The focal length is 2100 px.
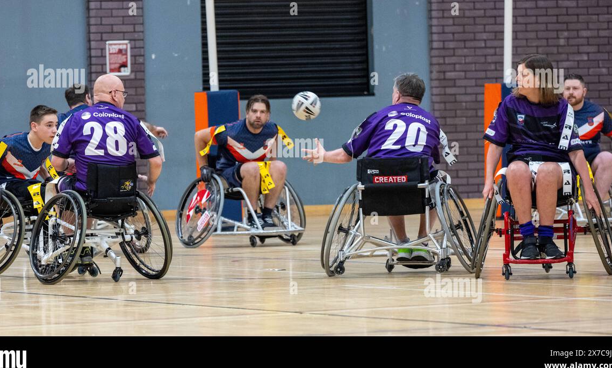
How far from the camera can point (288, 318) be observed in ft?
26.5

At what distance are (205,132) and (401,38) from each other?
735 cm

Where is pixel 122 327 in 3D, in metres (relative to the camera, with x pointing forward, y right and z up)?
(7.73, -0.67, -0.53)

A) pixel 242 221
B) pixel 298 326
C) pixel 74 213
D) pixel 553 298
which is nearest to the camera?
pixel 298 326

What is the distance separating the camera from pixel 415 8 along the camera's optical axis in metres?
23.6

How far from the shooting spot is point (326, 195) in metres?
23.8

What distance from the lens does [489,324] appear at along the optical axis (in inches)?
297

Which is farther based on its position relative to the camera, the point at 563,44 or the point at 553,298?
the point at 563,44

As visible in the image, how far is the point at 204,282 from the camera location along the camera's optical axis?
11.3 meters

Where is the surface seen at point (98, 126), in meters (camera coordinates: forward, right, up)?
(11.08, -1.09, 0.30)

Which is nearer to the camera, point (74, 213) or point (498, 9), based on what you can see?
point (74, 213)

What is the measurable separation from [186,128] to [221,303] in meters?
13.8

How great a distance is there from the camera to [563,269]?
11.7 meters

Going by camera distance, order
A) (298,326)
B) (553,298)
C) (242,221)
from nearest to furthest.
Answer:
(298,326) → (553,298) → (242,221)

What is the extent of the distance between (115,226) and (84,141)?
1.79ft

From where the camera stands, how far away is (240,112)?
23.4 meters

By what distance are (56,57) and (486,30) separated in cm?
491

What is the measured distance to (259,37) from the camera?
2324 centimetres

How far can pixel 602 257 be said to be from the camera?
1043 cm

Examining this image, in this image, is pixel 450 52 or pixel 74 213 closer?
pixel 74 213

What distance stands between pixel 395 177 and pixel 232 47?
12183 mm

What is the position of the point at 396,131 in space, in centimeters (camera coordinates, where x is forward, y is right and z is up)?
(1156, 50, 29)

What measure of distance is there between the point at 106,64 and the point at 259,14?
182 centimetres
